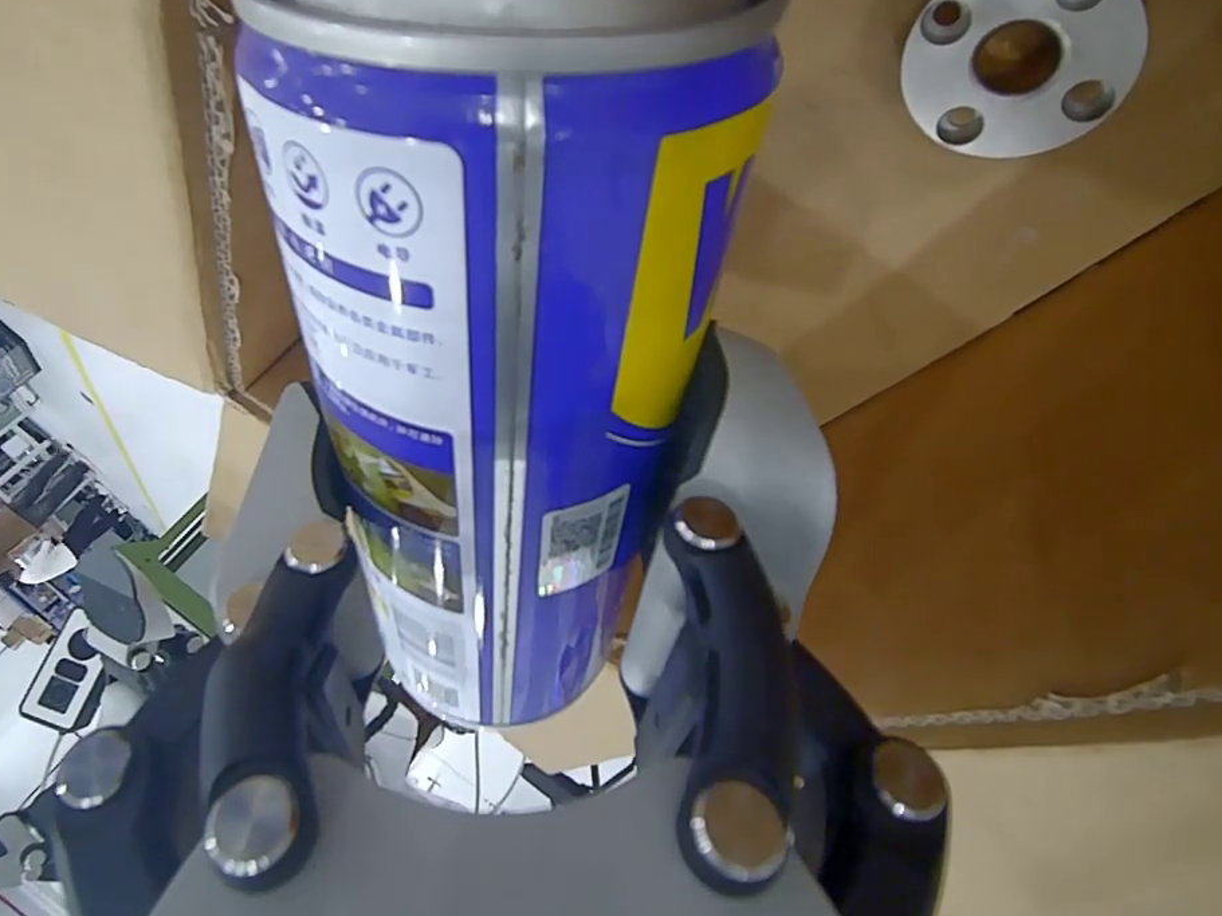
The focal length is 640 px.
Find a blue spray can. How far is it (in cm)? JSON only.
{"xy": [491, 239], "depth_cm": 6.7}
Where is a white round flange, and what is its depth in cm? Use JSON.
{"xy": [1022, 55], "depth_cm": 16.1}
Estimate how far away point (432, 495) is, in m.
0.096
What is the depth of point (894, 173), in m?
0.213
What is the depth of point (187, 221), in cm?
15.2
